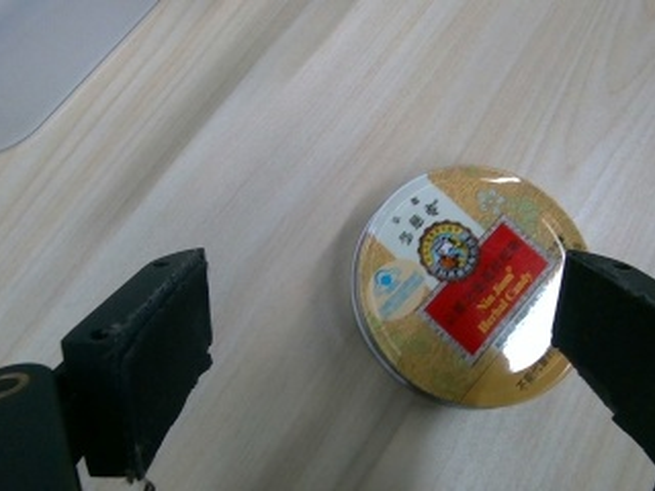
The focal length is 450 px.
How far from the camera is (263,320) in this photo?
144 mm

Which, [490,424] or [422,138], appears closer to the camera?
[490,424]

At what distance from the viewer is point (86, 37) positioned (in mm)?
166

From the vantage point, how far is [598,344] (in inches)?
3.20

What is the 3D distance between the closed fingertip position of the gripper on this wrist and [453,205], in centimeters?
3.5

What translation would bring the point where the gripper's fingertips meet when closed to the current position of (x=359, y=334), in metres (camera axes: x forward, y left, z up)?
(0.031, 0.004, -0.021)

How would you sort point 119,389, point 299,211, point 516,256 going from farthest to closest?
point 299,211 > point 516,256 > point 119,389

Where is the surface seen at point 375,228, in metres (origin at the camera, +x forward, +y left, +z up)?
(0.128, -0.014, 0.005)

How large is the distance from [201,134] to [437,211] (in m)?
0.087

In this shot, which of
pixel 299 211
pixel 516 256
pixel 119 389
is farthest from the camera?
pixel 299 211

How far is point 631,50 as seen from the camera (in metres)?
0.174

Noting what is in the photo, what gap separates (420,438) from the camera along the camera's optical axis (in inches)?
5.39

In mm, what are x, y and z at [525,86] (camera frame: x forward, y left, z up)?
(168, -76, 61)

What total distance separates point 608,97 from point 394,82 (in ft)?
0.278

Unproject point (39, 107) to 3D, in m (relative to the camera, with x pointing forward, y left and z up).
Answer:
(0.159, 0.101, 0.049)

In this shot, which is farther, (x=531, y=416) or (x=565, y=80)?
(x=565, y=80)

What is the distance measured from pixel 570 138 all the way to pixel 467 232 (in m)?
0.072

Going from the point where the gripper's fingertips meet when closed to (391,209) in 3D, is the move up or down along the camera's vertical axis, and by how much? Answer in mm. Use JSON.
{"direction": "up", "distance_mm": 18}

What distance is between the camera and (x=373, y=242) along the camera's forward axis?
0.415 ft

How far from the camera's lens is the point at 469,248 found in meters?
0.127

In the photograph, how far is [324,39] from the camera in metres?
0.170

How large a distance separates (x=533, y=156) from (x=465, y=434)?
10.1 centimetres

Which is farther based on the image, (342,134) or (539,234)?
(342,134)

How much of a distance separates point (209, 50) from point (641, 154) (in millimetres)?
168

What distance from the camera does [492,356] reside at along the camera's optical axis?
120 millimetres

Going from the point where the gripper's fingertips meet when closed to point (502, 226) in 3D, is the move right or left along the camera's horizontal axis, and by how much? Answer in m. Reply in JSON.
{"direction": "right", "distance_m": 0.038}

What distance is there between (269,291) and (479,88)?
11.0cm
